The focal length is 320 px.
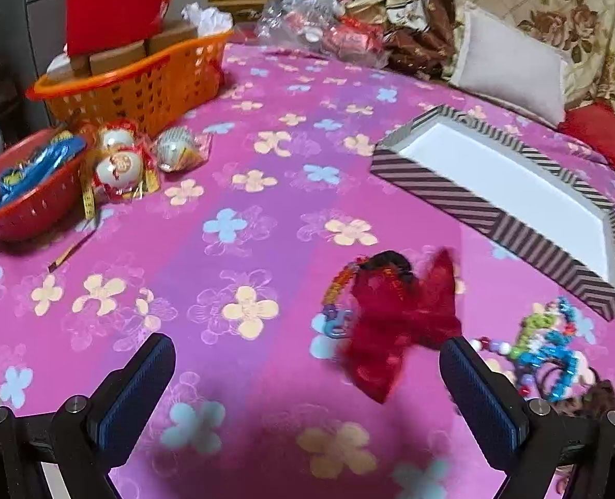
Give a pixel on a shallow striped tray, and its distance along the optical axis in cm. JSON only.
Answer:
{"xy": [436, 202], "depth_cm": 30.6}

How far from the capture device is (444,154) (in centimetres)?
38.9

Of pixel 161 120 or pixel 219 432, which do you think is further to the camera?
pixel 161 120

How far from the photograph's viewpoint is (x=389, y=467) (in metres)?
0.15

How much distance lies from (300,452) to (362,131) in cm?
39.4

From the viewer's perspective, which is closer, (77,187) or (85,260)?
(85,260)

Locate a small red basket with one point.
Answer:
[22,204]

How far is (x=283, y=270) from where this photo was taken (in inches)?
9.59

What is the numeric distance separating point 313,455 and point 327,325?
8.7cm

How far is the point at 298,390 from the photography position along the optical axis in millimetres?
180

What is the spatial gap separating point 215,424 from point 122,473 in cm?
7.0

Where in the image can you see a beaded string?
(338, 284)

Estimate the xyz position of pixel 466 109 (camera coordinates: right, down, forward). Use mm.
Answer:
(326, -289, 552)

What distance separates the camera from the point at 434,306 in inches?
7.05

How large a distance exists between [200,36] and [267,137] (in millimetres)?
227

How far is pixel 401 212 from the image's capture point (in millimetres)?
303

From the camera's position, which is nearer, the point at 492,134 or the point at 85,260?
the point at 85,260

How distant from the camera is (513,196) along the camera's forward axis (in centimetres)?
34.1

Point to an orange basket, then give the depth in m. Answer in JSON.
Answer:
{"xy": [136, 86], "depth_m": 0.304}

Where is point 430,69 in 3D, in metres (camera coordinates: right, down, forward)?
(0.370, -0.541, 0.798)

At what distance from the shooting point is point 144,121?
1.156 ft

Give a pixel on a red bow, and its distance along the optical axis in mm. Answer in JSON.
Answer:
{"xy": [394, 328], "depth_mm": 169}
